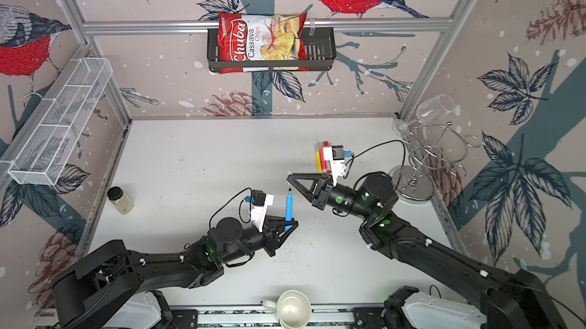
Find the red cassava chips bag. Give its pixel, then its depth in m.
(248, 42), 0.899 m
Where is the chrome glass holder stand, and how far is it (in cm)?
(437, 150), 103.2 cm
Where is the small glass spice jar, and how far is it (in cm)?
(123, 203), 91.8 cm
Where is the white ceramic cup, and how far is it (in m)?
(293, 307), 0.768 m
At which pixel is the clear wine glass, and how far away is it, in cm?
(440, 105), 81.7 cm
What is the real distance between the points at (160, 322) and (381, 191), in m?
0.550
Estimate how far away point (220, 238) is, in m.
0.598
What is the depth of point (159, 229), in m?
0.931
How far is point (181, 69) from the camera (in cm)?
109.5
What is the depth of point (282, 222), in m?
0.704
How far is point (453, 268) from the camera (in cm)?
48.7
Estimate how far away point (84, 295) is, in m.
0.440
